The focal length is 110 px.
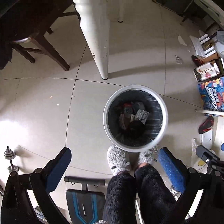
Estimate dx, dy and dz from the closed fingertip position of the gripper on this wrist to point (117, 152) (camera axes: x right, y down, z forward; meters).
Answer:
(0.028, 0.188, 0.433)

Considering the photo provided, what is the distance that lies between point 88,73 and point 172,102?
1.931 feet

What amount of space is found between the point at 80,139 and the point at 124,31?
85.3 cm

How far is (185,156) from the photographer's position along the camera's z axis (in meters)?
0.619

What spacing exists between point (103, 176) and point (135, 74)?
27.69 inches

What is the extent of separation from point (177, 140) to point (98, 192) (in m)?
0.654

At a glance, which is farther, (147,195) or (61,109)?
(61,109)

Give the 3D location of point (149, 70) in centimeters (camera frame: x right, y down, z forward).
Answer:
(25.0, -27.7, 63.7)

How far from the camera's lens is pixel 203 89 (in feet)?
1.894

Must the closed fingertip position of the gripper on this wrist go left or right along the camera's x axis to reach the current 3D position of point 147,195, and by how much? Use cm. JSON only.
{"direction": "right", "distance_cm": 14.3}

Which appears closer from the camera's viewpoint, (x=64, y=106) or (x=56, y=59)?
(x=56, y=59)

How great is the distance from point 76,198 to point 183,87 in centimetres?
109.7

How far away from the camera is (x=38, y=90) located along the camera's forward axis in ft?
2.065

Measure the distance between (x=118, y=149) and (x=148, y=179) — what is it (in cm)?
23.7

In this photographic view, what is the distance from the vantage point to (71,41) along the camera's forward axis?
2.105ft

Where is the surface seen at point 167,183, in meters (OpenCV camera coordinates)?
(0.431, 0.556, 0.612)

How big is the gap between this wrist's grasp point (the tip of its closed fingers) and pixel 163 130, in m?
0.308

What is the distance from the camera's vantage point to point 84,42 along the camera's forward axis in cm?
64.1

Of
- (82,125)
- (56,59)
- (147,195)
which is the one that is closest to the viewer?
(147,195)

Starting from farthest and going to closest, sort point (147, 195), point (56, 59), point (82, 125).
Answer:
1. point (82, 125)
2. point (56, 59)
3. point (147, 195)

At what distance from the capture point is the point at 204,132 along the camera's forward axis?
0.614 metres

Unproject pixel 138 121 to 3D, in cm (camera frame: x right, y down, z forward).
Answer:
(12.1, 4.5, 48.0)

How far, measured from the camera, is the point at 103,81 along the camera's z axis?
2.075ft

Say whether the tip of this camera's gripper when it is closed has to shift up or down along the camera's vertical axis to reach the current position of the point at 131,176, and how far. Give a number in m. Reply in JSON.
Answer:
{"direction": "down", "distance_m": 0.296}

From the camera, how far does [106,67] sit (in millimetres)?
457

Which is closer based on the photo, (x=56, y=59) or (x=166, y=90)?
(x=56, y=59)

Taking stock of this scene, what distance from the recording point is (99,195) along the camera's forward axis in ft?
1.736
